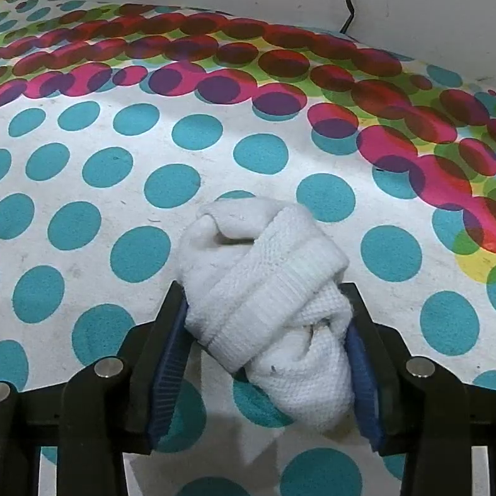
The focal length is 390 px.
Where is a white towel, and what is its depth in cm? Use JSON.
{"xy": [258, 267], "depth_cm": 9.7}
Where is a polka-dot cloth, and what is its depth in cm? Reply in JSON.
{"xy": [5, 241], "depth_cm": 13.7}
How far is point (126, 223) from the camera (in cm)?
14.5
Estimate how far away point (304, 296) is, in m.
0.09
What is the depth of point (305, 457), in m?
0.09
